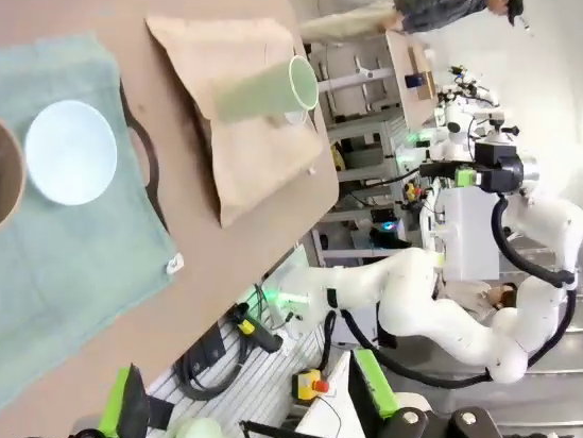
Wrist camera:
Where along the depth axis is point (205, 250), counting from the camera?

60.4 cm

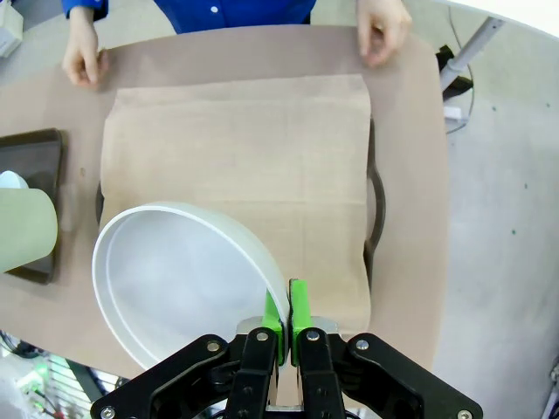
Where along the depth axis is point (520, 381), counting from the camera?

117.4 cm

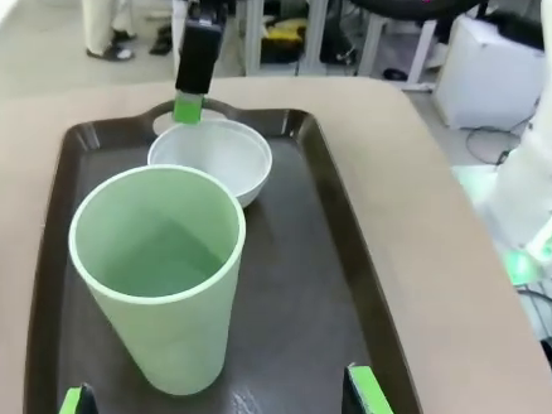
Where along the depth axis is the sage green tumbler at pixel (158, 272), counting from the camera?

30.0 cm

